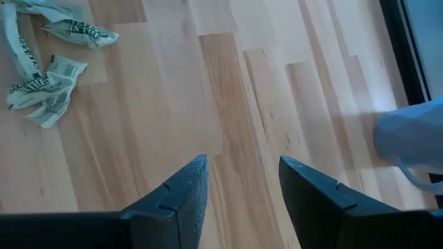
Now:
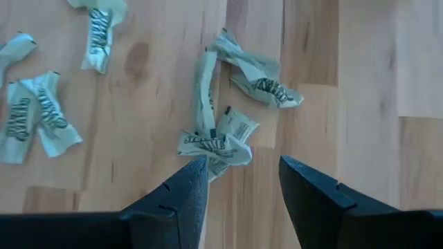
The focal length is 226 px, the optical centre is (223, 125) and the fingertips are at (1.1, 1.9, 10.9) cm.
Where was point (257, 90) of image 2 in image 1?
[72, 34]
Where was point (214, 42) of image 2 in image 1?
out of view
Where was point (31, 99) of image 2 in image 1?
out of view
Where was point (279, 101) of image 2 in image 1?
[94, 39]
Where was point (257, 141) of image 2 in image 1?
[90, 79]
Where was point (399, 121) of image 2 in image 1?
[199, 39]
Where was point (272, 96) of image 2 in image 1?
[86, 36]
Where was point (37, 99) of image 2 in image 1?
out of view
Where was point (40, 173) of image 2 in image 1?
out of view
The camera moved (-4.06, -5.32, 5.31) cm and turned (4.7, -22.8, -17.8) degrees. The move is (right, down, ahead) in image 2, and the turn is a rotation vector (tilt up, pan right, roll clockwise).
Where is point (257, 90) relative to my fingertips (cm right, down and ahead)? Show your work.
Same point in image 1: (72, 34)
Lens distortion: small
With the camera's turn undone = (72, 34) rotated by (-4.7, 22.8, 17.8) degrees = (206, 43)
Shift in x = 206 − 257 = -51 px
Pixels from centre = 206 − 223 = -17 px
Depth = (focal length × move right − pixels from centre × move ahead) ÷ shift = (226 × (-4.06) − (-17) × 5.31) ÷ (-51) = (-917.56 − (-90.27)) ÷ (-51) = -827.29 ÷ (-51) = 16.2 cm
Right of the camera = (x − centre x) × depth ÷ focal length = (257 − 223) × 16.2 ÷ 226 = 2.4 cm
Down from the camera = (y − centre y) × depth ÷ focal length = (90 − 125) × 16.2 ÷ 226 = -2.5 cm
Offset = (right, down, depth) − fingertips = (2.4, -2.5, 16.2) − (1.1, 1.9, 10.9) = (1.3, -4.4, 5.3) cm
Would closing now pinch that exact spot? no
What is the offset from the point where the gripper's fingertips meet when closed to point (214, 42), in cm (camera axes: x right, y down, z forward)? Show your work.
Same point in image 1: out of view, so can't triangulate
Depth by eye ≈ 16.3 cm
Right of the camera = (x − centre x) × depth ÷ focal length = (214 − 223) × 16.3 ÷ 226 = -0.6 cm
Down from the camera = (y − centre y) × depth ÷ focal length = (42 − 125) × 16.3 ÷ 226 = -6.0 cm
Offset = (right, down, depth) − fingertips = (-0.6, -6.0, 16.3) − (1.1, 1.9, 10.9) = (-1.7, -7.9, 5.4) cm
Would closing now pinch that exact spot? no
